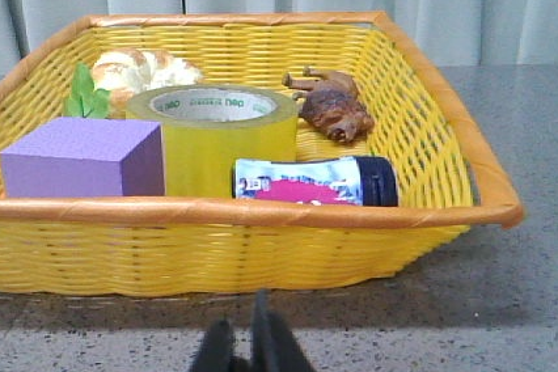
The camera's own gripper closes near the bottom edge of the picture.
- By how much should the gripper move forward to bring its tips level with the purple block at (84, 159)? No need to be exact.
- 18 centimeters.
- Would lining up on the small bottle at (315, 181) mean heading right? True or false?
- True.
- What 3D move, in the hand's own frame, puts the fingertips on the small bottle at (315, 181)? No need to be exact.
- Right 3 centimeters; down 3 centimeters; forward 19 centimeters.
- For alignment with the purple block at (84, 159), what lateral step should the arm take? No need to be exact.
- Left 7 centimeters.
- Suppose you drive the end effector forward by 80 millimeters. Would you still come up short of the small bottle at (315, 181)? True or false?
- True.
